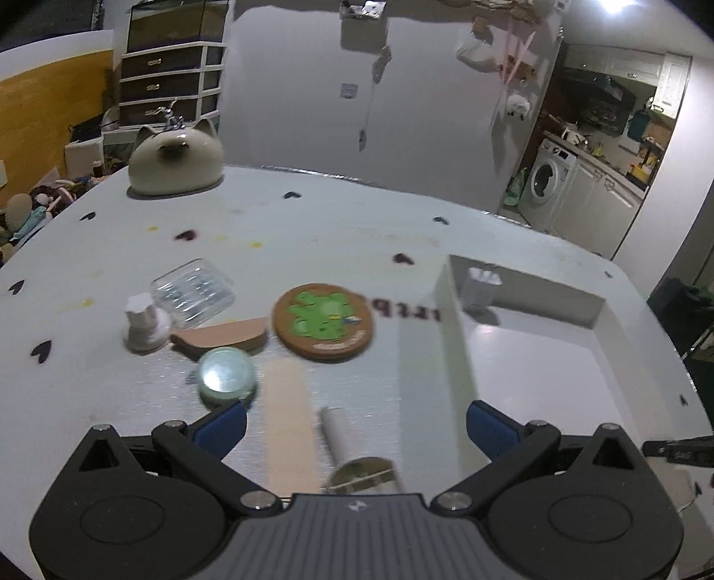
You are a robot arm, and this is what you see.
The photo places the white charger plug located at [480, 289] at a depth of 35.1 cm.
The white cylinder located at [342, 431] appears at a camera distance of 22.5 cm.
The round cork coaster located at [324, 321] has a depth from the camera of 31.3 cm.
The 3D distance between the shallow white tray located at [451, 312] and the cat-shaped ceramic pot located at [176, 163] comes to 46.3 cm.
